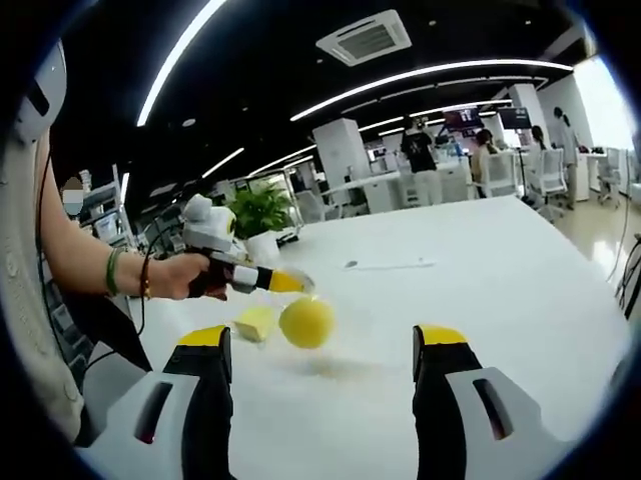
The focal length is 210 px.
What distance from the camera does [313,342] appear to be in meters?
0.28

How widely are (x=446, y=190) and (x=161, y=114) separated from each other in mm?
4300

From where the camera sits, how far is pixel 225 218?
271mm

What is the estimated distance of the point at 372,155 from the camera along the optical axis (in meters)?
5.84

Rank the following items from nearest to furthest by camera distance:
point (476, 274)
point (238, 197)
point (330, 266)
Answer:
point (476, 274), point (330, 266), point (238, 197)

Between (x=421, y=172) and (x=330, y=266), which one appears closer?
(x=330, y=266)

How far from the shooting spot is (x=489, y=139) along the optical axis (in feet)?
5.46

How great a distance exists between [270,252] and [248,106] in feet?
11.16

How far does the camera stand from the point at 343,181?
5.75m

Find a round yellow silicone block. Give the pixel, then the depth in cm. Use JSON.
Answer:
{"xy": [305, 322], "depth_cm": 26.9}

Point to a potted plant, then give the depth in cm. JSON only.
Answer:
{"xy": [258, 212], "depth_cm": 84.5}

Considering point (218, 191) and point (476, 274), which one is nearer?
point (476, 274)

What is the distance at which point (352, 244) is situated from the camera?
0.81m

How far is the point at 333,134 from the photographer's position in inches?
215.56

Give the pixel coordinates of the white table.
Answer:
[501,289]

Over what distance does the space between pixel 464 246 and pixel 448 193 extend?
8.596 feet

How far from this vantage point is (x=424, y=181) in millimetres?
2515

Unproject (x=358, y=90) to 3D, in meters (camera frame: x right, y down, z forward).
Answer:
(0.699, -2.824, 3.346)

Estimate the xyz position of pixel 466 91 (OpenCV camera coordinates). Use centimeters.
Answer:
(412.2, -414.2, 388.8)

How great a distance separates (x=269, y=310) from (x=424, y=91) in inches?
244.26
